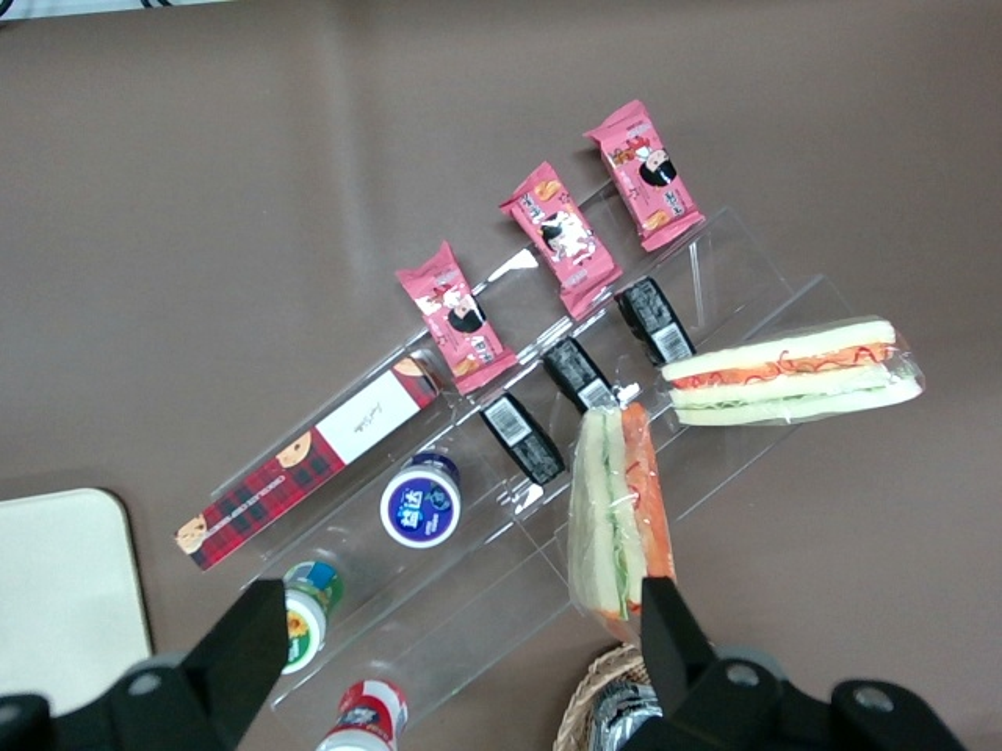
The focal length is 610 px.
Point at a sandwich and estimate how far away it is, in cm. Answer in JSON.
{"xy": [847, 366], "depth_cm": 34.9}
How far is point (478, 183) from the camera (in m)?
0.579
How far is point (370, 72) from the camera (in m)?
0.574
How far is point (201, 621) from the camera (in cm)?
58.8
